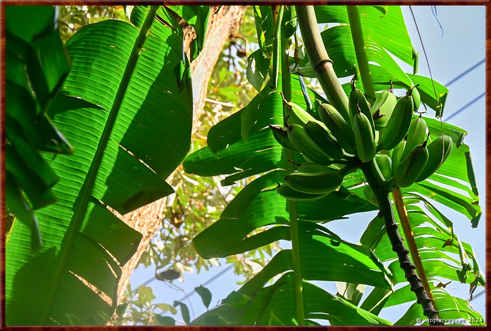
If you measured from the camera, would the spot at pixel <351, 276> or the green banana at <397, 123> be closer? green banana at <397, 123>
Can you tell me whether the spot at pixel <93, 217> or the banana bunch at <359, 145> is closer to the camera? banana bunch at <359, 145>
the depth at the spot at pixel <101, 168>, in m? No need to be exact. Number only. 1.5
Depth reading at the spot at pixel <166, 90>, in m? No need to be exact. Number only. 1.5
